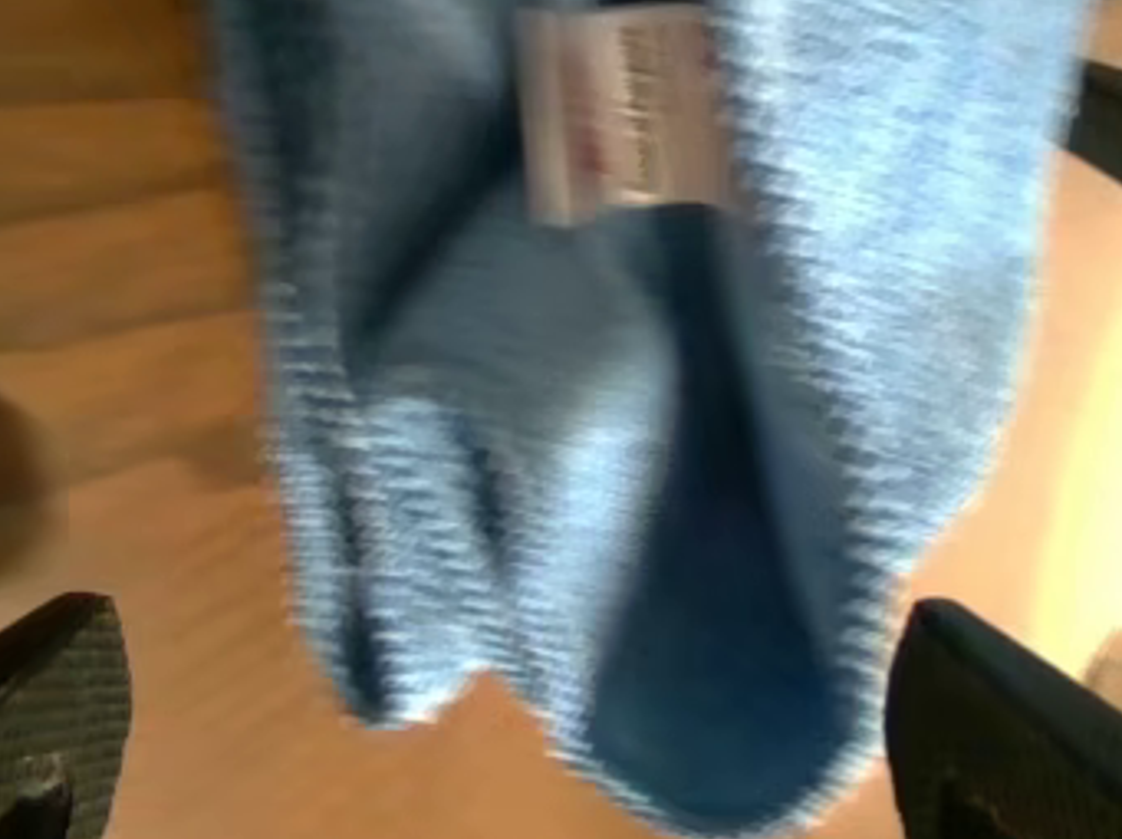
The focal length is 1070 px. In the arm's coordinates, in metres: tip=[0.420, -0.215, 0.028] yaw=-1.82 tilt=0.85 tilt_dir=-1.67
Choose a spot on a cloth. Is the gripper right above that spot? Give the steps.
Cloth: at (633, 419)
Going straight down, the gripper lands at: (381, 584)
Error right in the picture ~ 0.019 m
Error up in the picture ~ 0.016 m
Picture right, in the arm's axes = (cos(yaw), sin(yaw)) = (cos(-1.82), sin(-1.82)) = (-0.247, -0.969)
Picture up, in the arm's axes = (-sin(yaw), cos(yaw)) = (0.969, -0.247)
Move = error right * picture right + error up * picture up = 0.019 * (-0.247, -0.969) + 0.016 * (0.969, -0.247) = (0.011, -0.022) m
New position = tip + move = (0.420, -0.215) + (0.011, -0.022) = (0.431, -0.237) m
Length of the move = sqrt(0.011**2 + (-0.022)**2) = 0.025 m
Lined up (within 0.02 m)? 0.025 >= 0.02, so no
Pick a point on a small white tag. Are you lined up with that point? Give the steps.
Small white tag: at (616, 67)
Going straight down, the gripper lands at: (381, 584)
Error right in the picture ~ 0.022 m
Error up in the picture ~ 0.049 m
Picture right, in the arm's axes = (cos(yaw), sin(yaw)) = (cos(-1.82), sin(-1.82)) = (-0.247, -0.969)
Picture up, in the arm's axes = (-sin(yaw), cos(yaw)) = (0.969, -0.247)
Move = error right * picture right + error up * picture up = 0.022 * (-0.247, -0.969) + 0.049 * (0.969, -0.247) = (0.042, -0.033) m
New position = tip + move = (0.420, -0.215) + (0.042, -0.033) = (0.462, -0.248) m
Length of the move = sqrt(0.042**2 + (-0.033)**2) = 0.053 m
Lined up (within 0.02 m)? 0.053 >= 0.02, so no
